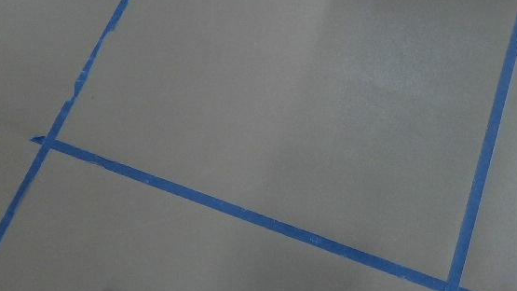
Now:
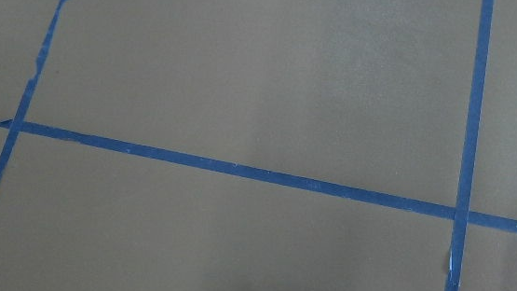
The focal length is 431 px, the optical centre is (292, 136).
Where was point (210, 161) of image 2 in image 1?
[221, 203]
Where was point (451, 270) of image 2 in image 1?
out of view
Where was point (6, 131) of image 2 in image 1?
[38, 146]
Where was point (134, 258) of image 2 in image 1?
[138, 285]
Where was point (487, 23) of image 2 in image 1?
[500, 107]
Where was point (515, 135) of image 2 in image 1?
[513, 220]
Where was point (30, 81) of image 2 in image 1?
[66, 102]
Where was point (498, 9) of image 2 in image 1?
[512, 95]
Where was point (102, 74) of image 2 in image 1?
[134, 105]
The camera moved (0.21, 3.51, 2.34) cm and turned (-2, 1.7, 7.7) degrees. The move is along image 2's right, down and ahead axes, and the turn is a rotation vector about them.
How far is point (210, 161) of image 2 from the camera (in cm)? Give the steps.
In image 1: (221, 203)
Lens distortion: small
Without the rotation = (221, 203) rotated by (2, -1.7, -7.7) degrees = (217, 198)
Shift in y = 198 - 161 = 37 px
Pixels from centre = 198 - 136 = 62 px
Depth = (focal length * move down - pixels from centre * move ahead) / shift = (431 * 3.51 - 62 * 2.34) / 37 = (1512.81 - 145.08) / 37 = 1367.73 / 37 = 37.0 cm
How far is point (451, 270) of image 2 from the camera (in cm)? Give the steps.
In image 1: out of view, so can't triangulate
Estimated depth ~ 34.1 cm
